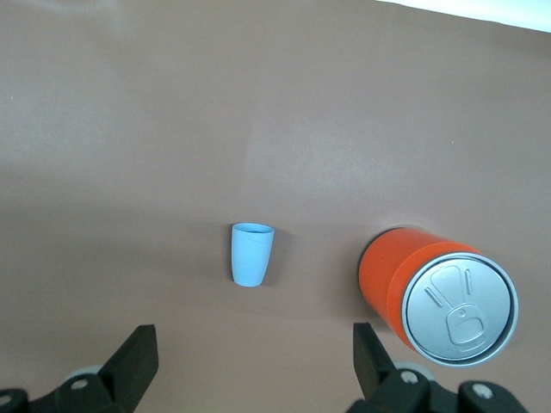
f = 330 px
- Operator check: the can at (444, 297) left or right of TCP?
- Hmm, right.
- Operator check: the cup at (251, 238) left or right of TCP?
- Hmm, left.
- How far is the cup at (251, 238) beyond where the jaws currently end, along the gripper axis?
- 41.7 cm in the pointing direction.
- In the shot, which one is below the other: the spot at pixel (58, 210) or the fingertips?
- In the shot, the fingertips are below the spot at pixel (58, 210).
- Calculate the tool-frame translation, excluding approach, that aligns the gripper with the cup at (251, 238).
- It's 3.0 cm left and 4.3 cm down.
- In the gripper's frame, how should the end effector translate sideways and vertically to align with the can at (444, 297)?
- Move 24.4 cm right and 9.7 cm down.
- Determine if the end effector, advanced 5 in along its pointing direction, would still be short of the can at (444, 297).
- yes
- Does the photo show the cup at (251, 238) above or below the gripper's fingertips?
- The cup at (251, 238) appears above the gripper's fingertips in the photo.
